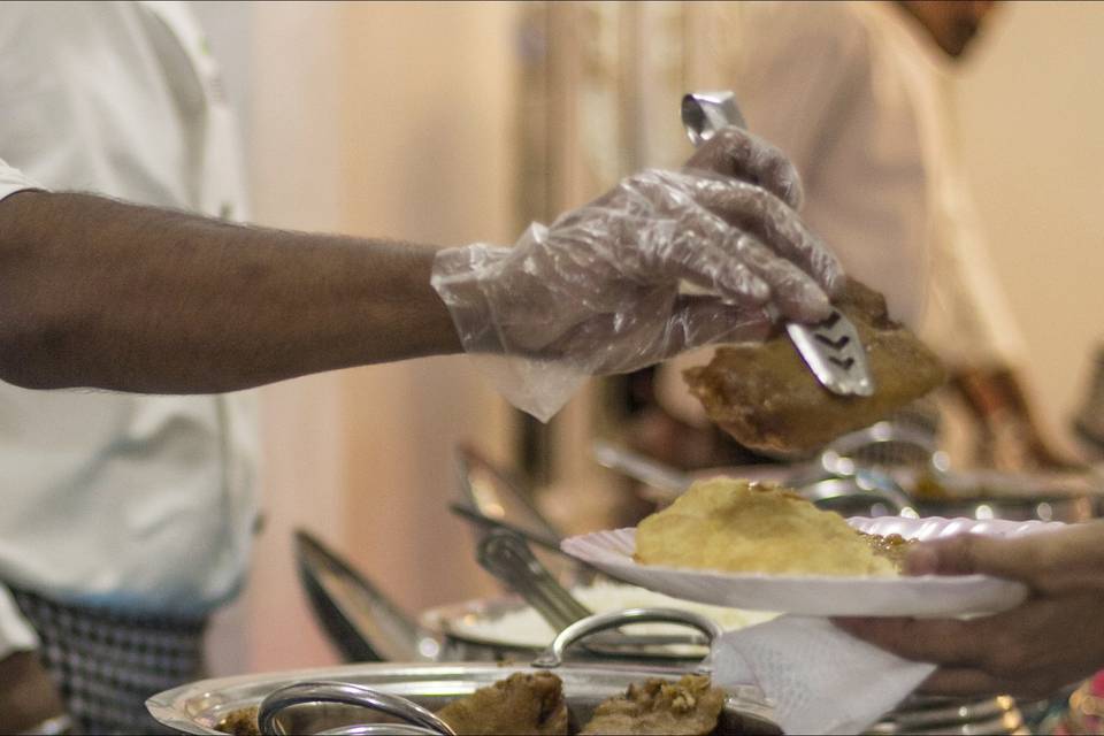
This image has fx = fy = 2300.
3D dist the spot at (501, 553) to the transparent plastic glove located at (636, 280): 0.30 m
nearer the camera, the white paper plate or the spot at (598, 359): the white paper plate
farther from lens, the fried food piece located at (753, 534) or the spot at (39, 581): the spot at (39, 581)
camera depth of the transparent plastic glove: 1.30 m
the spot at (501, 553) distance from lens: 1.52 m
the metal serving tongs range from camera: 1.25 m
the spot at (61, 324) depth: 1.34 m
